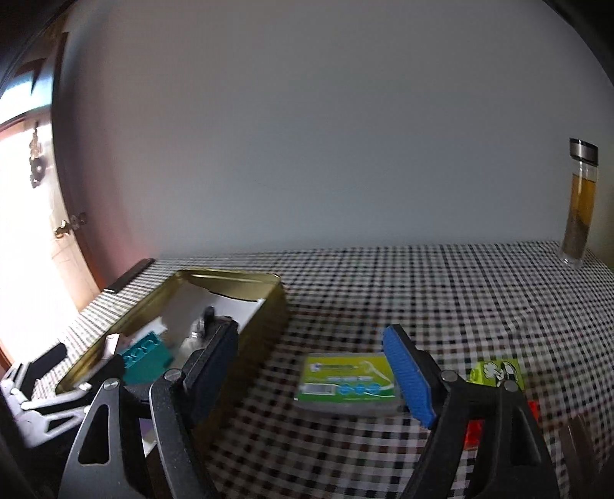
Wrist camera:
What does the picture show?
It shows black robotic gripper fingers in front of a checked tablecloth holding an open brown box, a green-labelled box, small coloured objects and a tall bottle.
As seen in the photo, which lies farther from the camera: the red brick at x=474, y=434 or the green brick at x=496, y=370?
the green brick
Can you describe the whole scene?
A table covered with a black-and-white checked cloth stands in front of a plain grey wall, with a door on the left. An open brown box with items inside is on the left of the table, a green-labelled box is near the middle, and a small green block, a red object and a tall bottle of amber liquid are on the right. Black gripper parts, one with a blue pad, reach in from the bottom of the view.
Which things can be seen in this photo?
Open box with items, green-labelled box, small green block, red object, bottle, checked cloth, door, gripper parts
